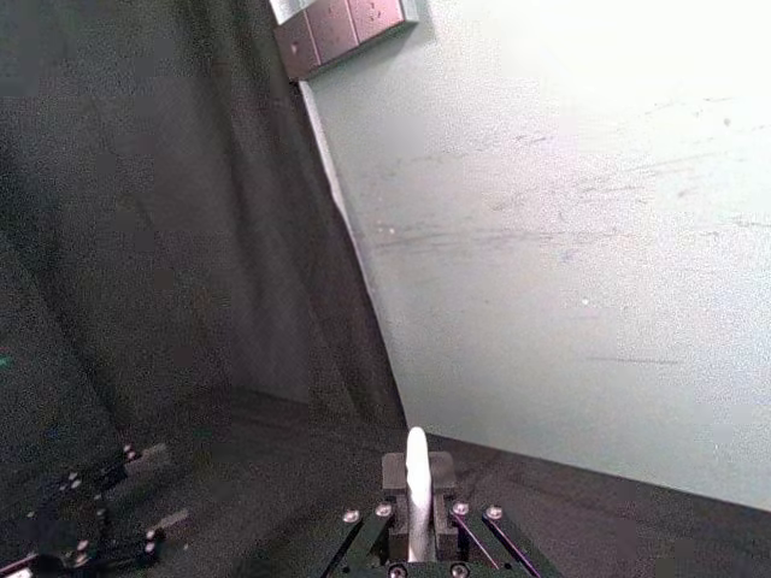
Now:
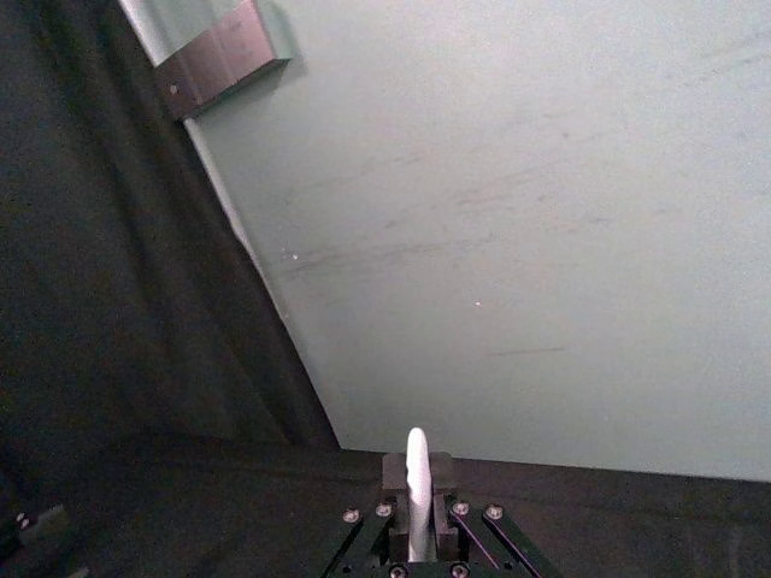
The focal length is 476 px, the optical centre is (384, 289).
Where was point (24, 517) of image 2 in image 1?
[130, 449]
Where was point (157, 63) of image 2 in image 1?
[281, 20]
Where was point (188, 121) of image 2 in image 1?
[303, 82]
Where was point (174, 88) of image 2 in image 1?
[294, 47]
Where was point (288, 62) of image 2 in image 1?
[416, 25]
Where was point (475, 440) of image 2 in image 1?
[556, 444]
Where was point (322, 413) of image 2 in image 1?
[395, 392]
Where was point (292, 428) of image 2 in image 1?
[364, 402]
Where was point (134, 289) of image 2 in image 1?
[232, 245]
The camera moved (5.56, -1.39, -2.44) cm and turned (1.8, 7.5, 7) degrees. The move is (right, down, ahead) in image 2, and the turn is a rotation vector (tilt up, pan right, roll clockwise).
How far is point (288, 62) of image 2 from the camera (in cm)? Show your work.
In image 1: (416, 25)
Lens distortion: small
With the camera's turn undone = (416, 25) rotated by (-1.8, -7.5, -7) degrees = (323, 45)
Disparity in x = 323 − 288 = 35 px
Pixels from centre = 323 − 384 = -61 px
Depth = (focal length × move right − pixels from centre × move ahead) / disparity = (476 × 5.56 − (-61) × (-2.44)) / 35 = (2646.56 − 148.84) / 35 = 2497.72 / 35 = 71.4 cm
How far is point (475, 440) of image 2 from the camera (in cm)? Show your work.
In image 1: (556, 444)
Lens distortion: small
With the camera's turn undone = (556, 444) rotated by (-1.8, -7.5, -7) degrees = (508, 436)
Disparity in x = 508 − 475 = 33 px
Pixels from centre = 508 − 384 = 124 px
Depth = (focal length × move right − pixels from centre × move ahead) / disparity = (476 × 5.56 − 124 × (-2.44)) / 33 = (2646.56 − (-302.56)) / 33 = 2949.12 / 33 = 89.4 cm
